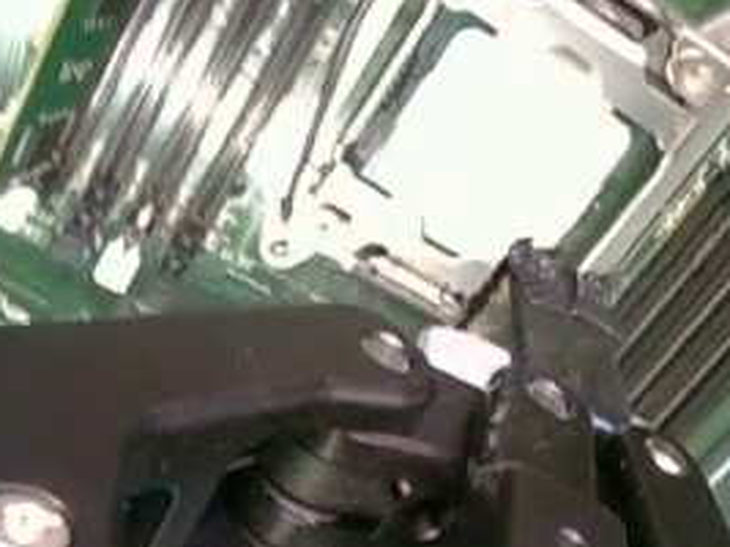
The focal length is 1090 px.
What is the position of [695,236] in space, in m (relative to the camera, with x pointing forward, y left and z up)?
(0.238, -0.073, 0.008)

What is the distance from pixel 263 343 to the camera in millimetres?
104

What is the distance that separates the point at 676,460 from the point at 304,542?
0.152 feet

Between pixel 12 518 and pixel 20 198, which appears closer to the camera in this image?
pixel 12 518

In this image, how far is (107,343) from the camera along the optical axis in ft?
0.30

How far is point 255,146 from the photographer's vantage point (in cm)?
23.7

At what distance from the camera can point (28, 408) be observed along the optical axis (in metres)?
0.08

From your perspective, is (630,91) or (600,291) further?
(630,91)

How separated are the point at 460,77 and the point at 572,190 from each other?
0.110 ft

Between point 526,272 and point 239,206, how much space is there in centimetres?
10.2

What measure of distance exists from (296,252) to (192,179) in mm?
28

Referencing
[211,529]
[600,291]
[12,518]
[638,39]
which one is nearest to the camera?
[12,518]

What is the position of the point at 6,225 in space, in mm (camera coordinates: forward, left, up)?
(253, 80, 10)

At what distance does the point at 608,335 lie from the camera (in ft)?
0.49

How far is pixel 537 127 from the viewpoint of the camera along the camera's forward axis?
0.22m

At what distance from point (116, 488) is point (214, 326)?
27 mm

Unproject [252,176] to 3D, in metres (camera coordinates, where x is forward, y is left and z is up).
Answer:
(0.241, 0.024, 0.020)

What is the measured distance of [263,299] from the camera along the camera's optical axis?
25.6 cm

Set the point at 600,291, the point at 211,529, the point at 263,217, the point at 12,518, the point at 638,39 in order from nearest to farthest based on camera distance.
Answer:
the point at 12,518 → the point at 211,529 → the point at 600,291 → the point at 638,39 → the point at 263,217

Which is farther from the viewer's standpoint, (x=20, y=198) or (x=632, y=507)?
(x=20, y=198)

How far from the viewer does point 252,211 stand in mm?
246

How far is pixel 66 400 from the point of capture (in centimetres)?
8.3

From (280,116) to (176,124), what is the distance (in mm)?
22
